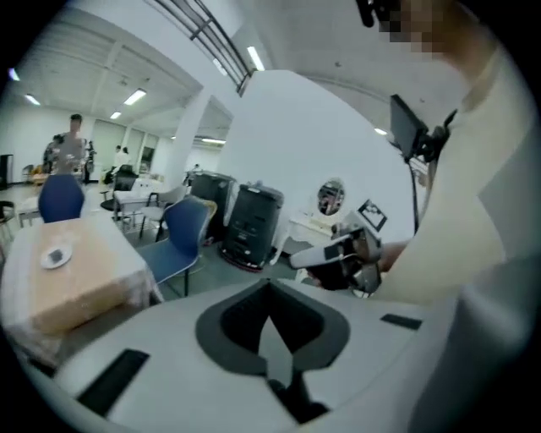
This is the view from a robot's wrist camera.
point [248, 115] vs point [203, 145] farther: point [203, 145]
more remote of point [175, 236] and point [241, 187]: point [241, 187]
sensor-to-point [265, 209] distance (m): 1.4
